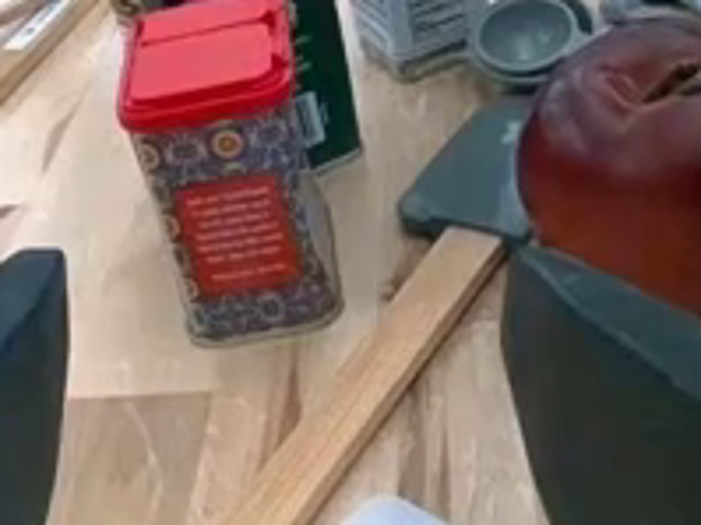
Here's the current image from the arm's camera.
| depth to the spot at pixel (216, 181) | 30.2 centimeters |
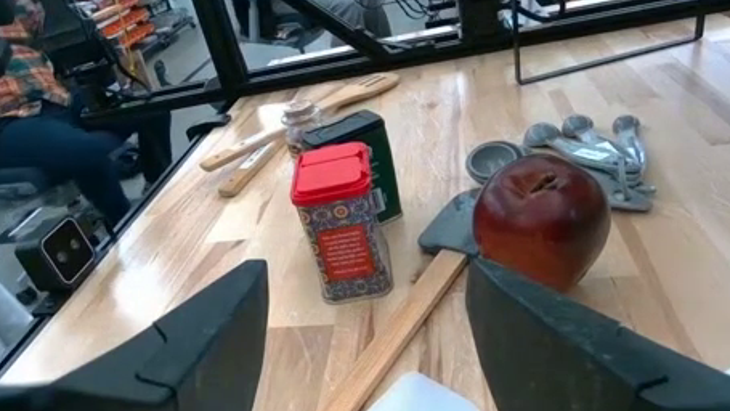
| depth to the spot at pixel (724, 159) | 38.3 centimeters |
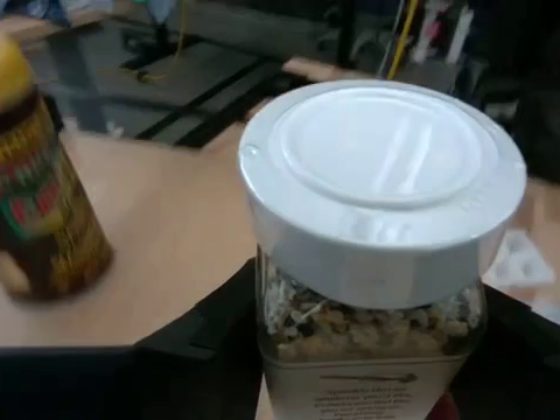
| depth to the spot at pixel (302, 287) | 6.8 centimeters |
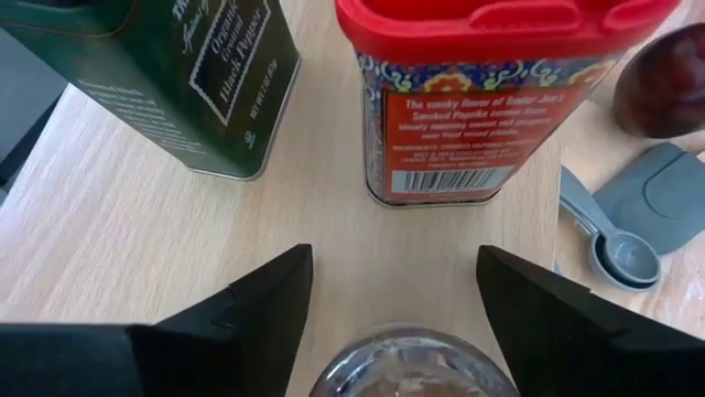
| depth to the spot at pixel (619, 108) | 26.8 centimeters |
